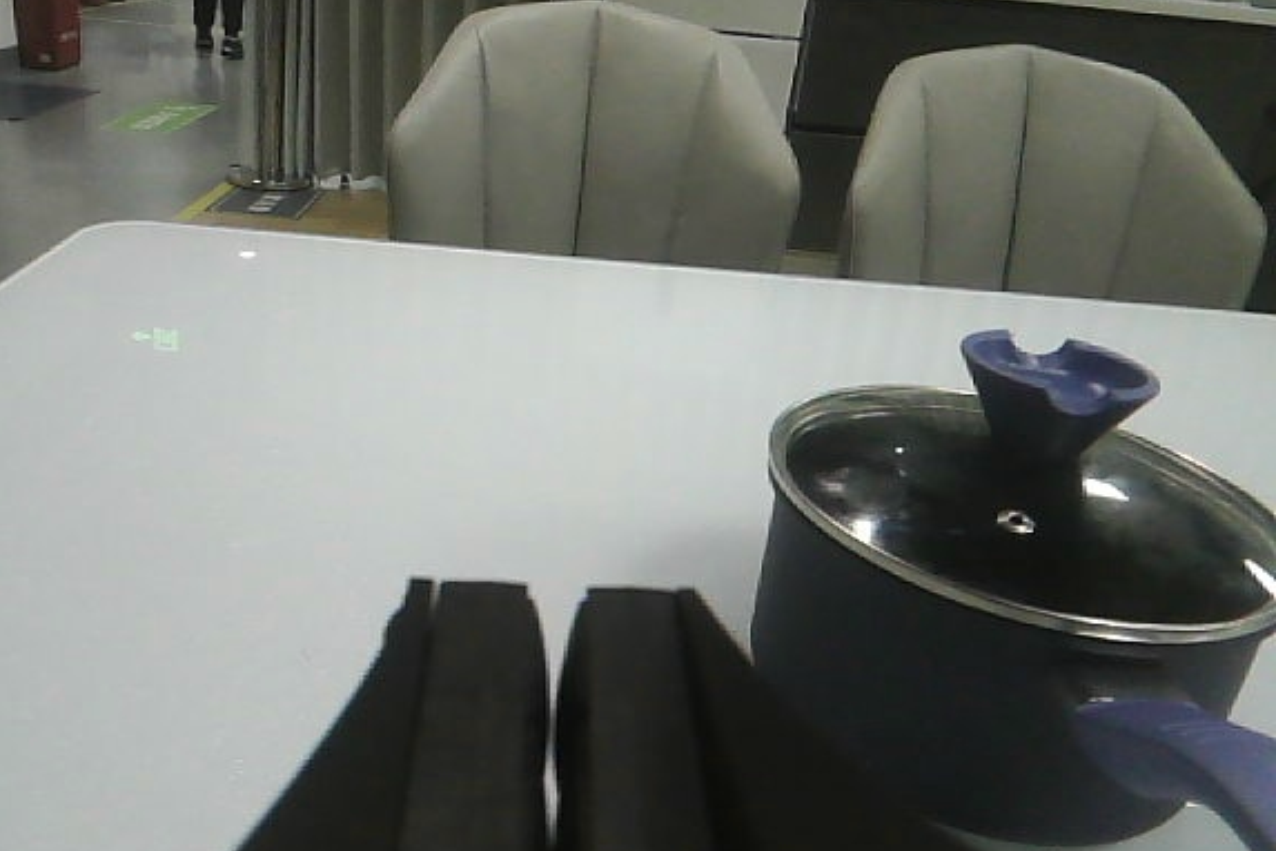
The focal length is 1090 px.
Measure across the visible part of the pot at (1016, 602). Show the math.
Physical size ≈ 16.0 cm
Opposite edges: (1004, 837), (1054, 352)
Size in the image = √((1054 - 1004)² + (837 - 352)²) = 488 px
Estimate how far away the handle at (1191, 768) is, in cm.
26.7
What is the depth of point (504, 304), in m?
0.786
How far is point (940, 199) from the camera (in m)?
1.313
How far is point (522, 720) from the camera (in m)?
0.088
